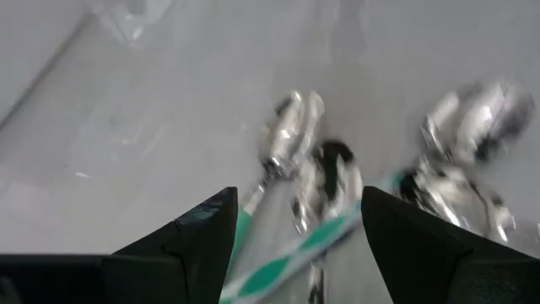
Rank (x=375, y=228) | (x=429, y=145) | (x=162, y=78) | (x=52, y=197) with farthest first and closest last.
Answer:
(x=162, y=78) → (x=52, y=197) → (x=429, y=145) → (x=375, y=228)

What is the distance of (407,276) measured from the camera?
75 millimetres

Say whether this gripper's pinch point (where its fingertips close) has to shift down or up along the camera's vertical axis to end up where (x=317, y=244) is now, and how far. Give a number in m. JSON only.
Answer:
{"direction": "down", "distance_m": 0.028}

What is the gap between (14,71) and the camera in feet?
0.750

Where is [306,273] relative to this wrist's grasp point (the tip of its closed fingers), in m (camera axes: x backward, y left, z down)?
(-0.032, -0.008, 0.043)

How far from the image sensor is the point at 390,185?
0.506 ft

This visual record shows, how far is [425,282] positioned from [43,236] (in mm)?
218

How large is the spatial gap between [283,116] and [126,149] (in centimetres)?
12.0

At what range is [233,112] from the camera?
198mm

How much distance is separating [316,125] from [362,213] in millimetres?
87

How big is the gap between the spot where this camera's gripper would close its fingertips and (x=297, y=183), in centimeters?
5.2

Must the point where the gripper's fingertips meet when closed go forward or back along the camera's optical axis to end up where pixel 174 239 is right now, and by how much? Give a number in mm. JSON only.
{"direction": "back", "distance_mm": 44}

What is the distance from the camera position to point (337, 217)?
0.146 meters

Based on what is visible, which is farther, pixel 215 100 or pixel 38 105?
pixel 38 105

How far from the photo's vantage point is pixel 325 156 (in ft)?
0.535

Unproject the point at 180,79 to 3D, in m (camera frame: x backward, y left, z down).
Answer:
(-0.224, 0.076, -0.061)

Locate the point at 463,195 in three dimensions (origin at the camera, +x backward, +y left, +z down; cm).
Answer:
(-13.0, -9.2, 2.0)

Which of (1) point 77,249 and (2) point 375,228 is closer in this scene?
(2) point 375,228

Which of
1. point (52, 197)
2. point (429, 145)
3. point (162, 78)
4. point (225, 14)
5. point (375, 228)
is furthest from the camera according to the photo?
point (225, 14)

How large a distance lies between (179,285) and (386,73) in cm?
19.0

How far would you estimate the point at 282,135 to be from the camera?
0.160m

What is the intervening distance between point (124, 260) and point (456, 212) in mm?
141

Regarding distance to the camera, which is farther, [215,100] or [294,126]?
[215,100]

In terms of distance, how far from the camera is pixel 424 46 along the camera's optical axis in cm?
19.9

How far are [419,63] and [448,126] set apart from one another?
0.206 ft

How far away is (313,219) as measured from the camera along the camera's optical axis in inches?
5.83

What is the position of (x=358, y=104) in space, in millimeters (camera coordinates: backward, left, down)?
(-186, -58, -34)
